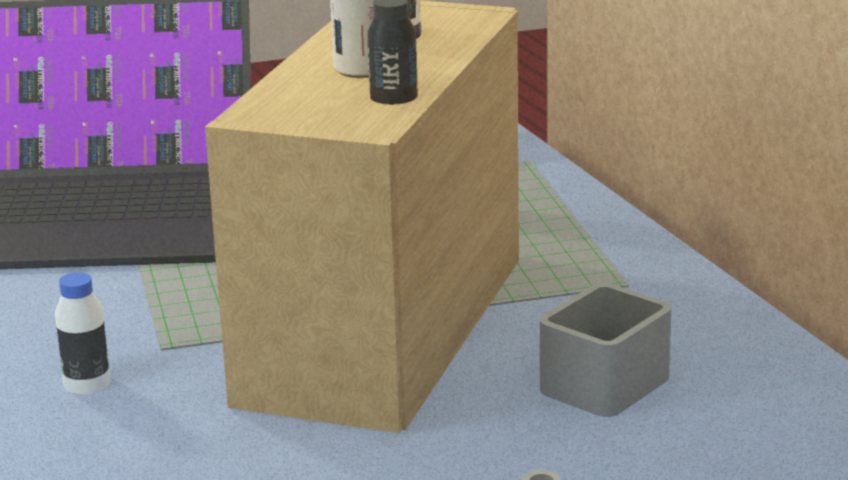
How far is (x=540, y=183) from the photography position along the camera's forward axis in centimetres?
222.6

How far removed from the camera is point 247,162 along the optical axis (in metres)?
1.65

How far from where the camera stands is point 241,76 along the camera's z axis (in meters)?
2.27

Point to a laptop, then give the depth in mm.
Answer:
[113,127], 2260 mm

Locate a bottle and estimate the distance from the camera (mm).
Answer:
(392, 54), 1670 mm

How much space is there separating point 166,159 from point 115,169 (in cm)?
6.1

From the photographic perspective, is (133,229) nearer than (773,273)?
Yes

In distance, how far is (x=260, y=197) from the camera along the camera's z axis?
5.456 ft

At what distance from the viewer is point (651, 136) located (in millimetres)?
2492

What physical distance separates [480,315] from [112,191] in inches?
20.52

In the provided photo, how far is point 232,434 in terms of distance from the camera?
172.8 centimetres

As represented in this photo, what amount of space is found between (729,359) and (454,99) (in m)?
0.37

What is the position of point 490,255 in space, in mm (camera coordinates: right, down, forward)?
(67, 16, 1928)

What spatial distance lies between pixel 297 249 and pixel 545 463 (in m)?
0.28

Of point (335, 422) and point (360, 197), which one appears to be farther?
point (335, 422)

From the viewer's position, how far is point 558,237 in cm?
208.9

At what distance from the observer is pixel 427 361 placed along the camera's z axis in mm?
1763

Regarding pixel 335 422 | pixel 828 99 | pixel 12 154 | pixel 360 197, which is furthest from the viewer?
pixel 12 154

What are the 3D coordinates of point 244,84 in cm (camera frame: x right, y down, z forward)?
(-21.2, -18.4, 226.7)
